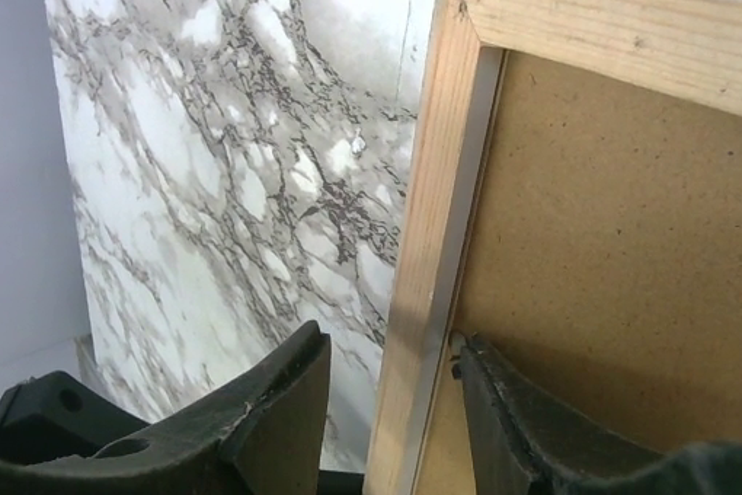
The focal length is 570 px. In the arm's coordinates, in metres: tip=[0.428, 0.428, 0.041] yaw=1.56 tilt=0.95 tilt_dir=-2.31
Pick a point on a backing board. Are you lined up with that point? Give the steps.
Backing board: at (646, 254)
Where the gripper would land if lowered vertically: (414, 339)
Offset right in the image ≈ 0.057 m
Offset up in the image ≈ 0.033 m
Image right, in the arm's axes = (cos(yaw), sin(yaw)) = (cos(1.56), sin(1.56)) = (0.011, 1.000)
Image up, in the arm's axes = (-sin(yaw), cos(yaw)) = (-1.000, 0.011)
Move = offset right × image right + offset up × image up = 0.057 × (0.011, 1.000) + 0.033 × (-1.000, 0.011) = (-0.032, 0.057) m
Target = tip + move = (0.428, 0.428) + (-0.032, 0.057) = (0.396, 0.485) m
Length of the move = √((-0.032)² + 0.057²) = 0.065 m
Lined up (within 0.02 m)? 0.065 ≥ 0.02, so no
